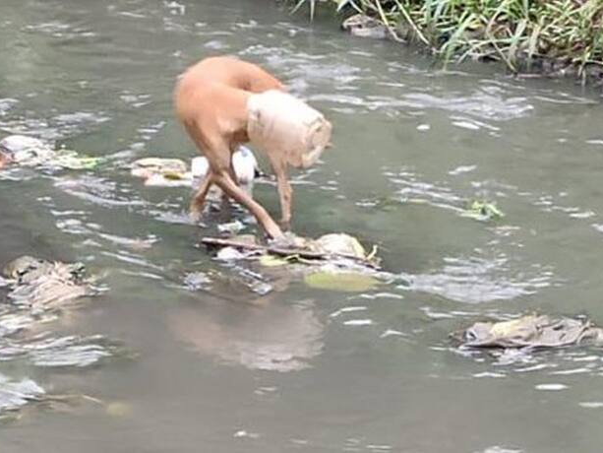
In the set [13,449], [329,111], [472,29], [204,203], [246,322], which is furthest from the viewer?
[472,29]

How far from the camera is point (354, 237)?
20.4ft

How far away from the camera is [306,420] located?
4332mm

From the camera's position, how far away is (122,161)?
24.3 feet

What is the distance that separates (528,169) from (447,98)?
1670mm

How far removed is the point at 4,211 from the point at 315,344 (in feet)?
7.01

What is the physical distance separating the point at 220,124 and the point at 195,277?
665 mm

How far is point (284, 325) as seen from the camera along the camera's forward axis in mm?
5234

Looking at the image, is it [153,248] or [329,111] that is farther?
[329,111]

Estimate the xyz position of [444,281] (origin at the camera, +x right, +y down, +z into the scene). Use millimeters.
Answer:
(568, 217, 5688)

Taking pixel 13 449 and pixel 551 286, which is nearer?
pixel 13 449

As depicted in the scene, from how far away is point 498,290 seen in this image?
18.3ft

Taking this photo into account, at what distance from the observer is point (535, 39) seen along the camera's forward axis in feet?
32.6

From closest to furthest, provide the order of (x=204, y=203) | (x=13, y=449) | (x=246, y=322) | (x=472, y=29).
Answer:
(x=13, y=449), (x=246, y=322), (x=204, y=203), (x=472, y=29)

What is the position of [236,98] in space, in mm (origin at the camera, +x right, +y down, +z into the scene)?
(-269, -528, 5925)

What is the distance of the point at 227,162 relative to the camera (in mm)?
6046

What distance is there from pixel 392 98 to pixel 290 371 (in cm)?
441

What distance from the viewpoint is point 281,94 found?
5.98m

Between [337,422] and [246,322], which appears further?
[246,322]

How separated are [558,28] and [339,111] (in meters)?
2.28

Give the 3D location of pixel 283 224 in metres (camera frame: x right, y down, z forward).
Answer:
(-0.08, -0.01, 6.29)

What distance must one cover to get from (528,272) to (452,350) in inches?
38.1

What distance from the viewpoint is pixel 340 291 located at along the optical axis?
18.4ft
